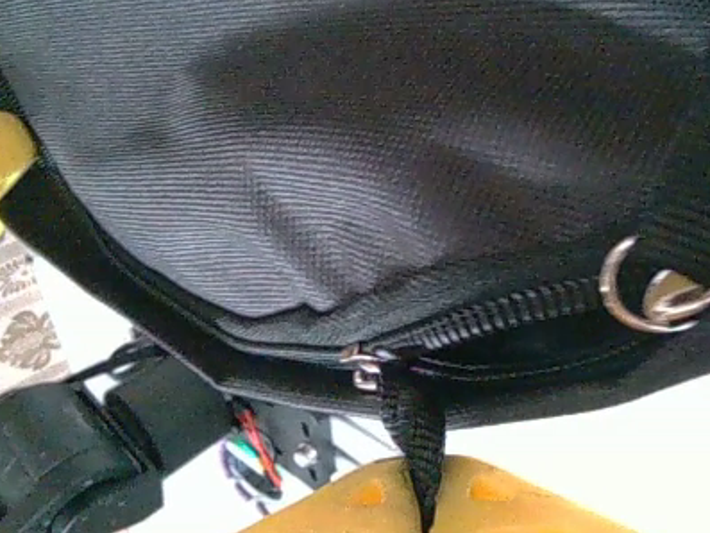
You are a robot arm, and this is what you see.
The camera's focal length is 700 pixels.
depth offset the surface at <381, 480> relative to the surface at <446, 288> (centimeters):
-4
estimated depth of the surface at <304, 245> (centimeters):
14
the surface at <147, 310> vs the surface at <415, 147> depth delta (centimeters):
6
